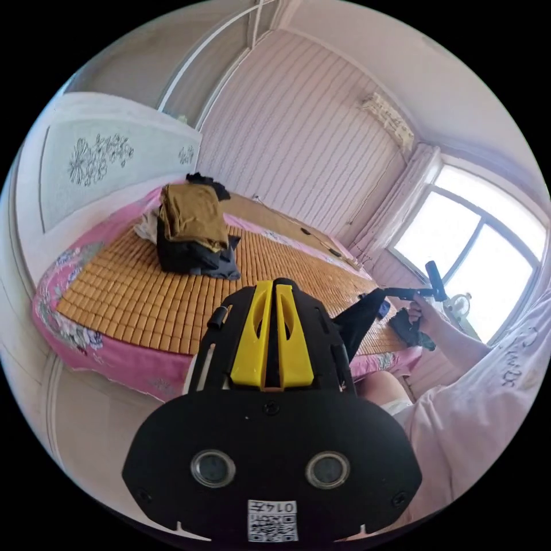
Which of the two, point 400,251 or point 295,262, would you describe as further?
point 400,251

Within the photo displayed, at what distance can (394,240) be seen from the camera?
222.4 centimetres

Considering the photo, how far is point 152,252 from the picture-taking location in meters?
0.519

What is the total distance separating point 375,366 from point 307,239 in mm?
1343

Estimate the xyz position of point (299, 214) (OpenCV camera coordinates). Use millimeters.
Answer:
(343, -1002, 2307)

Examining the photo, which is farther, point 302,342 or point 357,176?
point 357,176

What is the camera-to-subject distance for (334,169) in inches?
75.02

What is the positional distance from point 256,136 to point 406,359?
2.723 meters

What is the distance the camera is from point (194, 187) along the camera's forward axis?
0.561m

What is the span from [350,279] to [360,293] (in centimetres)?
17.7

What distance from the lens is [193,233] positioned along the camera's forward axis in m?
0.449

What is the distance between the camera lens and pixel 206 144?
4.801 ft

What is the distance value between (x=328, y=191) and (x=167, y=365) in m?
2.585

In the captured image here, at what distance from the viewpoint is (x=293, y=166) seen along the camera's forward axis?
184.1 centimetres

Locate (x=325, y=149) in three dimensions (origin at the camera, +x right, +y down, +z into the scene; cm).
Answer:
(65.2, -178.3, 170.9)

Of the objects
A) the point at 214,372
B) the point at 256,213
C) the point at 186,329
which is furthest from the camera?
the point at 256,213

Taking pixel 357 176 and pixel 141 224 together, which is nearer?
pixel 141 224

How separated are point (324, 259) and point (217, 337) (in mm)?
1434

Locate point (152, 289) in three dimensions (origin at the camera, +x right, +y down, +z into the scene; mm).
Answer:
(-390, 27, 417)

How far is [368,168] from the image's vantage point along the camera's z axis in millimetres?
1898

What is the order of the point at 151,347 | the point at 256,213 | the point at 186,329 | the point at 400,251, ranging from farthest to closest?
the point at 400,251, the point at 256,213, the point at 186,329, the point at 151,347

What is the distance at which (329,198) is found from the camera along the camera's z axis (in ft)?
7.215

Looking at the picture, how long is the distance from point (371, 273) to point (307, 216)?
1390 millimetres
